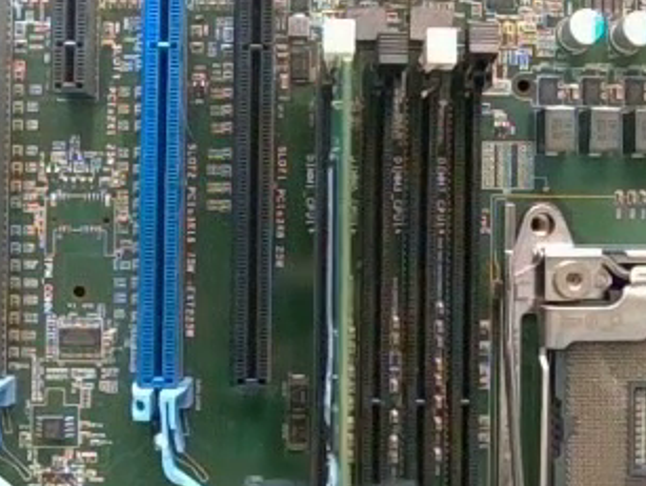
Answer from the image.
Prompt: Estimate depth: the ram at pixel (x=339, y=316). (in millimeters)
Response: approx. 190 mm

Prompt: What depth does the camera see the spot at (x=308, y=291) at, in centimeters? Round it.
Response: approx. 20 cm

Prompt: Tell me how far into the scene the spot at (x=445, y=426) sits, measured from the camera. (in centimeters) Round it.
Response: approx. 20 cm

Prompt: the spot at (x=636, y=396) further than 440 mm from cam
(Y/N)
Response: N

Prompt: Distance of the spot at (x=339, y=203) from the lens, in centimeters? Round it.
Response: approx. 18 cm

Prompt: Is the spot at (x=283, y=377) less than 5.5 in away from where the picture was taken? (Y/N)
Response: N

